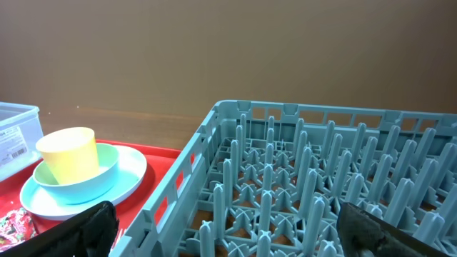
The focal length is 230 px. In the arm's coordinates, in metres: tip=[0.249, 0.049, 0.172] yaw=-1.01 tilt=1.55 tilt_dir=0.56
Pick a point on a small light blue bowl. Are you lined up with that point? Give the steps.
Small light blue bowl: at (76, 193)
Spot straight below the gripper: below the image
Error right in the image ≈ -0.207 m
Error up in the image ≈ 0.177 m
Image right, in the arm's axes = (cos(yaw), sin(yaw)) = (cos(-1.01), sin(-1.01)) = (0.532, -0.847)
Image up, in the arm's axes = (-sin(yaw), cos(yaw)) = (0.847, 0.532)
Move = error right × image right + error up × image up = -0.207 × (0.532, -0.847) + 0.177 × (0.847, 0.532) = (0.040, 0.269) m
New position = tip + move = (0.249, 0.049) + (0.040, 0.269) = (0.289, 0.318) m
Distance to move = √(0.040² + 0.269²) = 0.272 m
Lined up (within 0.02 m)? 0.272 ≥ 0.02, so no
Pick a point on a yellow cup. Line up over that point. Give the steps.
Yellow cup: at (67, 146)
Spot straight below the gripper: below the image
Error right in the image ≈ -0.226 m
Error up in the image ≈ 0.213 m
Image right, in the arm's axes = (cos(yaw), sin(yaw)) = (cos(-1.01), sin(-1.01)) = (0.532, -0.847)
Image up, in the arm's axes = (-sin(yaw), cos(yaw)) = (0.847, 0.532)
Move = error right × image right + error up × image up = -0.226 × (0.532, -0.847) + 0.213 × (0.847, 0.532) = (0.060, 0.305) m
New position = tip + move = (0.249, 0.049) + (0.060, 0.305) = (0.309, 0.354) m
Distance to move = √(0.060² + 0.305²) = 0.311 m
Lined up before moving (within 0.02 m)? 0.311 ≥ 0.02, so no
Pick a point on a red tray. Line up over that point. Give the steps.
Red tray: at (161, 156)
Spot straight below the gripper: below the image
Error right in the image ≈ -0.133 m
Error up in the image ≈ 0.328 m
Image right, in the arm's axes = (cos(yaw), sin(yaw)) = (cos(-1.01), sin(-1.01)) = (0.532, -0.847)
Image up, in the arm's axes = (-sin(yaw), cos(yaw)) = (0.847, 0.532)
Move = error right × image right + error up × image up = -0.133 × (0.532, -0.847) + 0.328 × (0.847, 0.532) = (0.207, 0.287) m
New position = tip + move = (0.249, 0.049) + (0.207, 0.287) = (0.456, 0.336) m
Distance to move = √(0.207² + 0.287²) = 0.354 m
Lined up before moving (within 0.02 m)? 0.354 ≥ 0.02, so no
